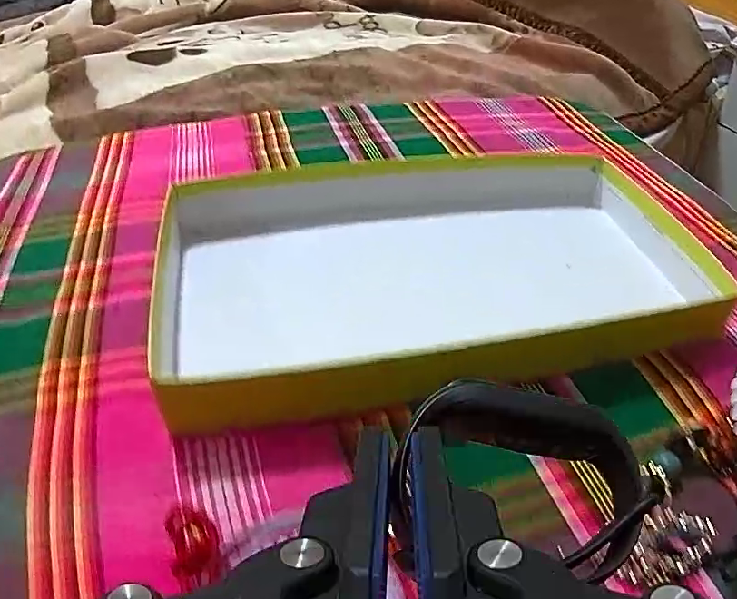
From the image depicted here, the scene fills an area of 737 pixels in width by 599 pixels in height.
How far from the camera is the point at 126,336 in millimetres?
252

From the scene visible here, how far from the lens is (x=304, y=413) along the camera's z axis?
0.708ft

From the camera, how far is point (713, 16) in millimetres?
954

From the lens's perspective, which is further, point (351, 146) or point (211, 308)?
point (351, 146)

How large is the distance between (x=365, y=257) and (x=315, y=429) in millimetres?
117

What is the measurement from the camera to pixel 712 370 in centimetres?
24.5

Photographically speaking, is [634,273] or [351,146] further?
[351,146]

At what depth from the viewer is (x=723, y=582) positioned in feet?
0.520

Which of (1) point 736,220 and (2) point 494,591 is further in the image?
(1) point 736,220

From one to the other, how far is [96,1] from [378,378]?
4.159 ft

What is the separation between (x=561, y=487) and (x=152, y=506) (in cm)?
15.4

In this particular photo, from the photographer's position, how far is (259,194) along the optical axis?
0.314 m

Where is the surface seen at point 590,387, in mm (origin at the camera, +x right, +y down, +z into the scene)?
(101, 41, 237)

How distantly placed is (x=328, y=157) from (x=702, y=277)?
10.54 inches

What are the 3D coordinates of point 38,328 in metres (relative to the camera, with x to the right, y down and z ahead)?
(-0.171, 0.015, 0.252)

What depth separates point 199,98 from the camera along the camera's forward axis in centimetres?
65.0

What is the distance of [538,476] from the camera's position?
0.202 meters

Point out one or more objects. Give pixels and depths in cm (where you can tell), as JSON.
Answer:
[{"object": "smooth black band", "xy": [556, 417]}, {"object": "shallow rectangular box", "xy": [411, 381], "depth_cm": 21.8}]
